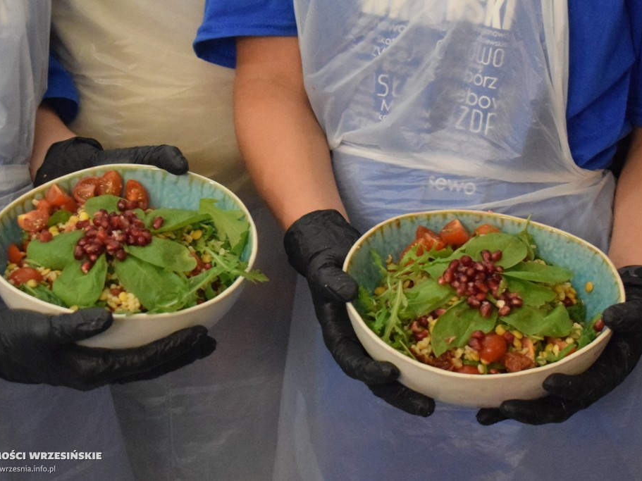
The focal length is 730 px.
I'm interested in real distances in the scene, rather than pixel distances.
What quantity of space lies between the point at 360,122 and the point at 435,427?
1.32 ft

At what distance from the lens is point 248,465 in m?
1.31

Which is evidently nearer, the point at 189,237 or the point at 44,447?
the point at 189,237

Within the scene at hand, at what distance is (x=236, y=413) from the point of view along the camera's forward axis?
1.26 m

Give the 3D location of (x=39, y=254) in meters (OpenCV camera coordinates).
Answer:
(-0.30, 0.01, 0.77)

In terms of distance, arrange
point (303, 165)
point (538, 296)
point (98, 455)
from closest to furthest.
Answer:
1. point (538, 296)
2. point (303, 165)
3. point (98, 455)

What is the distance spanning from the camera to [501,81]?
85cm

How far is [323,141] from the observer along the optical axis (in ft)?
3.23

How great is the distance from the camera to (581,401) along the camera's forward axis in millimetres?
762

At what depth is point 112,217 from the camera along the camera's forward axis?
781 millimetres

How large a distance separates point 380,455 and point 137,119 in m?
0.59

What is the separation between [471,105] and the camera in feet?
2.85

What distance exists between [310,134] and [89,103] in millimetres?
345

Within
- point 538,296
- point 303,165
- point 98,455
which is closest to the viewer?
point 538,296

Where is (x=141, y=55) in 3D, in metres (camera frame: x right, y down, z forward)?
(-0.26, -0.26, 1.04)

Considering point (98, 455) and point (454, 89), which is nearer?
point (454, 89)

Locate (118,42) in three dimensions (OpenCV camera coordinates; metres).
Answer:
(-0.29, -0.28, 1.03)

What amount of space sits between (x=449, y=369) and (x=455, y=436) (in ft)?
0.87

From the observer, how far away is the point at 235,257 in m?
0.81

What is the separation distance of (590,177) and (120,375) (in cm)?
62

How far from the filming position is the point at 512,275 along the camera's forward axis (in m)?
0.75

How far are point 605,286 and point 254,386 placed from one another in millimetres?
661

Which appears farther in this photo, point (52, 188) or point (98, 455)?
point (98, 455)
